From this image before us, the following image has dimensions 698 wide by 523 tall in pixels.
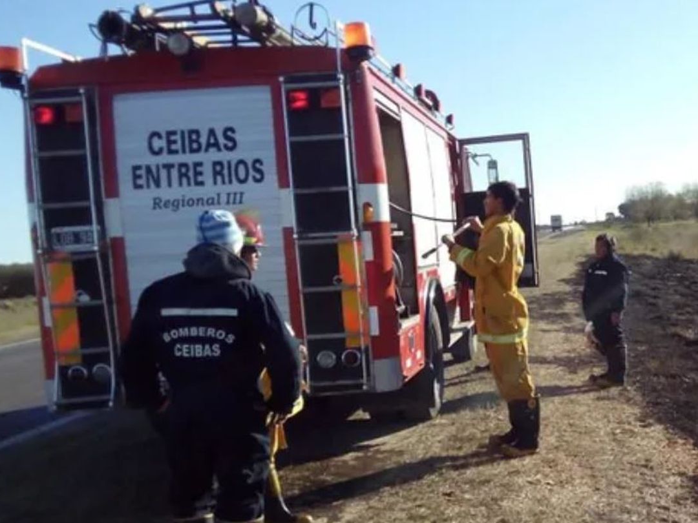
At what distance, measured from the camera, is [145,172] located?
22.8 ft

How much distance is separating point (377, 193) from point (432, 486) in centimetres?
207

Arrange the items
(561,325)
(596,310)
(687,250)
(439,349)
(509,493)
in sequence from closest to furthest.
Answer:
(509,493)
(439,349)
(596,310)
(561,325)
(687,250)

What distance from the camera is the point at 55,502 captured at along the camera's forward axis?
7145 millimetres

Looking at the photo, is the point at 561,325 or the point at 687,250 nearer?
the point at 561,325

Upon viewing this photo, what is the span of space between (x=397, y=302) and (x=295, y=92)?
1760 mm

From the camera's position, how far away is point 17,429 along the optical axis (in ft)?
35.0

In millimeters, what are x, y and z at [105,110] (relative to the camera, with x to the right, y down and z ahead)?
(-1735, -1075, 6941)

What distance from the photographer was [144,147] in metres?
6.93

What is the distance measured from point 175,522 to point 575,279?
29.4 m

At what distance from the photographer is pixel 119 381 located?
6968 millimetres

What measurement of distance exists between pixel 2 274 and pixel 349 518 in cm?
6654

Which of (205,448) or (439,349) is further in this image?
(439,349)

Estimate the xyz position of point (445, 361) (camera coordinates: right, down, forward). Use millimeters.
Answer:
(1326, 1380, 13146)

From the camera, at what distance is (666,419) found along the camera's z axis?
8449mm

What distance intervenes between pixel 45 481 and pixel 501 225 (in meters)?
4.18

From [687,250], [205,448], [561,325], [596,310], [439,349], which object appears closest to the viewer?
[205,448]

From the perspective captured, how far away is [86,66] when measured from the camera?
6967 millimetres

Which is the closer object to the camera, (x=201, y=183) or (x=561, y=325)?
(x=201, y=183)

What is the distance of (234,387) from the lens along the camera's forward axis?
13.5 feet

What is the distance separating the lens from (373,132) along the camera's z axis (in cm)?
691

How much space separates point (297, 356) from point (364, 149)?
2.92 m

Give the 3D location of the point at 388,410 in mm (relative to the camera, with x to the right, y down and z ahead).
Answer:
(350, 1332, 8587)
